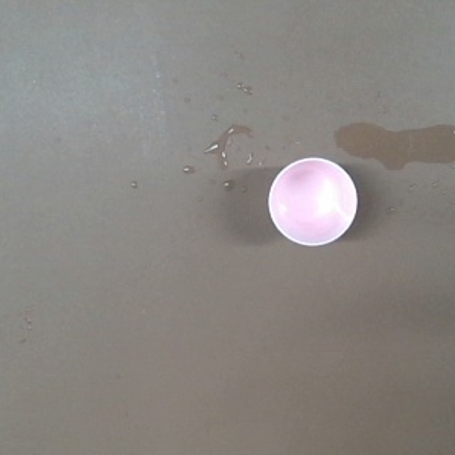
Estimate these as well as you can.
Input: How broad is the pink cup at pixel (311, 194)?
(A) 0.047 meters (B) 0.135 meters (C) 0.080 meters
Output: C
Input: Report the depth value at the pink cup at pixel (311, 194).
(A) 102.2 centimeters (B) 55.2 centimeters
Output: B
